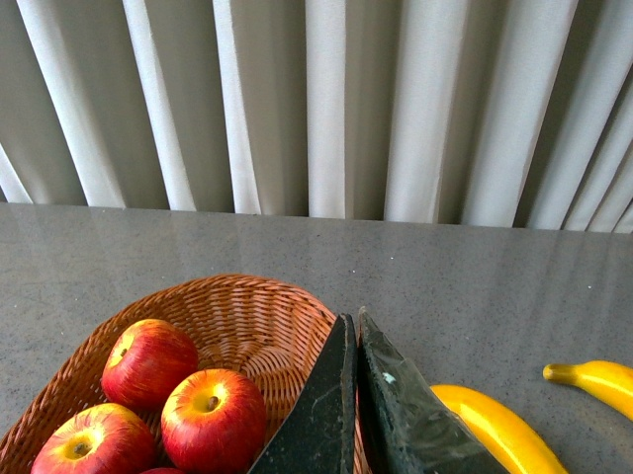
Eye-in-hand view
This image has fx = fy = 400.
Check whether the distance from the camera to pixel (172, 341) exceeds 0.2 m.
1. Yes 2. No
1.
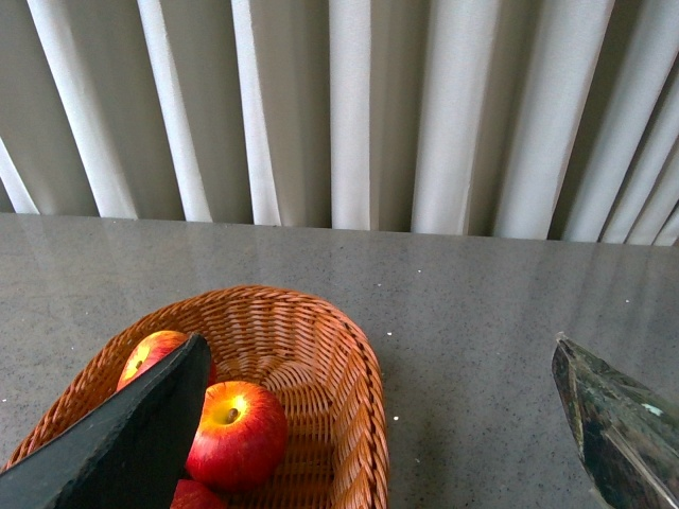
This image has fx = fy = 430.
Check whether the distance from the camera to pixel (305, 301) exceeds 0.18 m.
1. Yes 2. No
1.
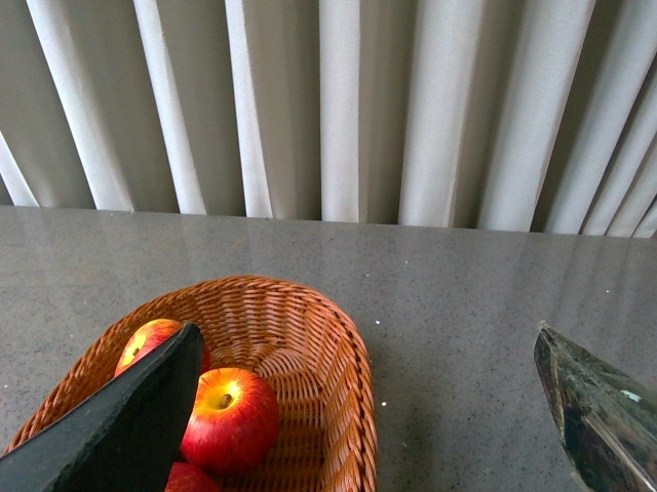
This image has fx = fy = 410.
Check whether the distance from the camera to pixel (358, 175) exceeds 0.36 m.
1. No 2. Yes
2.
